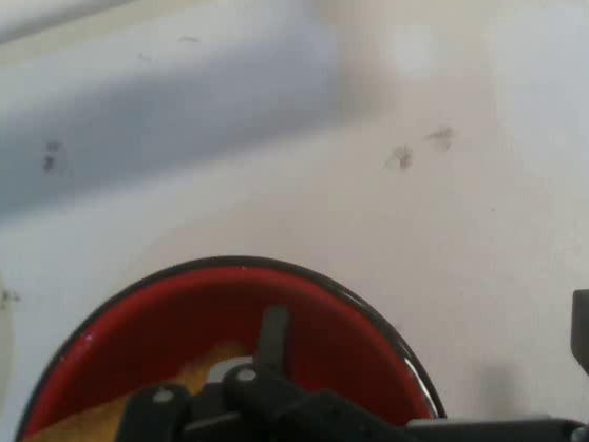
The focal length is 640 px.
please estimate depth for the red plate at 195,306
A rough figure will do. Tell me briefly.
Close to 0.24m.
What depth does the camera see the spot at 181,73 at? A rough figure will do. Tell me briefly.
0.33m.
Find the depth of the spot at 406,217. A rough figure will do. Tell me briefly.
Maybe 0.29m.
